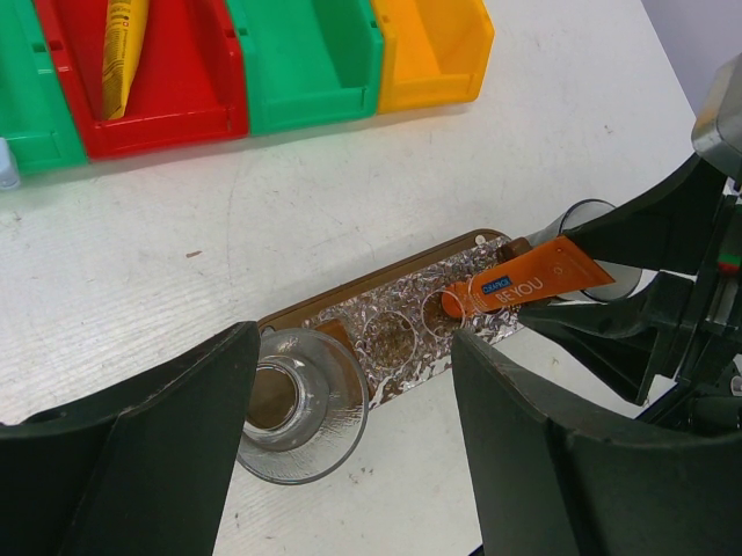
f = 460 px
distance, fingertips to the yellow tube located at column 124, row 70: 12.3 inches
the red plastic bin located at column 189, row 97 distance from fingertips: 12.9 inches
the orange toothpaste tube located at column 558, row 266 left-right relation to gripper: right
depth reading for the orange toothpaste tube located at column 558, row 266: 11.2 inches
